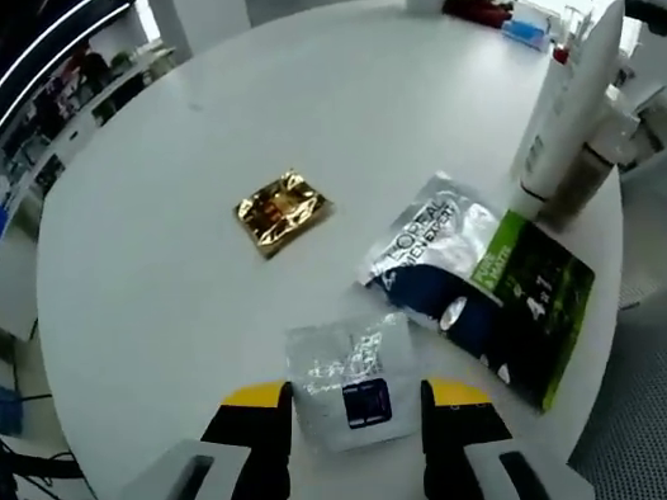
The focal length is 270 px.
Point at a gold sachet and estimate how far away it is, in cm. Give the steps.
Position in the image: (287, 206)
Edges: (249, 234), (312, 187)
Apparent size = √((312 - 249)² + (234 - 187)²) = 79 px
Actual size ≈ 6.1 cm
Depth = focal length × actual size / apparent size = 270 × 6.1 / 79 = 20.8 cm
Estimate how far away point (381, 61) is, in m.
0.326
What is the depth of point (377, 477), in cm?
11.3
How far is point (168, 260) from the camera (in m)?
0.193
